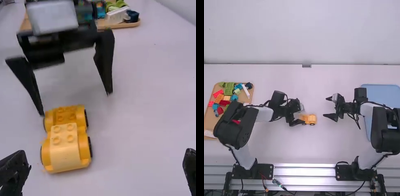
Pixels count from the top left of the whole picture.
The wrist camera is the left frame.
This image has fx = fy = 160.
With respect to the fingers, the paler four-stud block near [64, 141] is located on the left.
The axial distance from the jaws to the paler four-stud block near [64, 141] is 7.3 cm.
